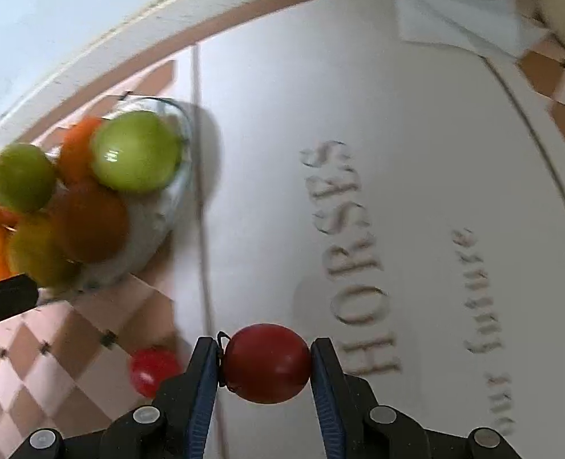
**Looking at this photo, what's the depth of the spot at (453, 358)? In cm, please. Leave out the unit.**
15.1

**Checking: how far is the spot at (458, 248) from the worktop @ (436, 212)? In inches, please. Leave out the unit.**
0.9

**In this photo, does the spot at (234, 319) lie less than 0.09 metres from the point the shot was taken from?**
no

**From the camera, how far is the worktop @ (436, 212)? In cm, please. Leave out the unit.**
18.1

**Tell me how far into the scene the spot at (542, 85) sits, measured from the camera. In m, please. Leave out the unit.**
0.184

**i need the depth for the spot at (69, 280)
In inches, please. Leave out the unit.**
8.7

